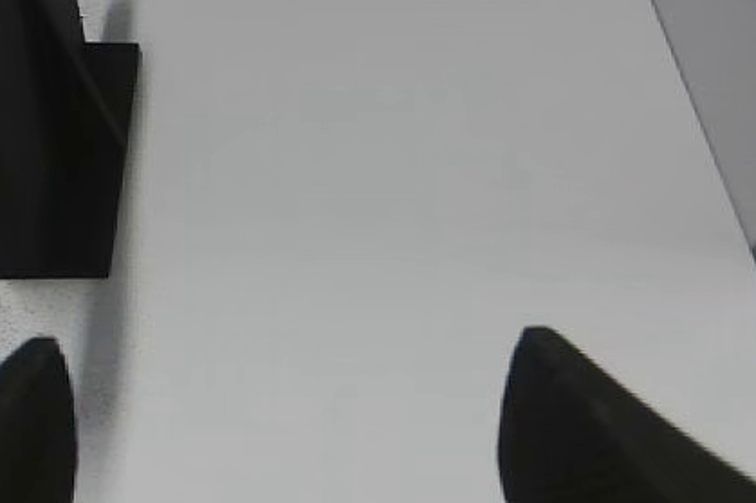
The camera depth at the black stand @ column 40, row 123 is 39 cm.
The lateral offset of the black stand @ column 40, row 123 from the gripper fingertips is 11 cm left.
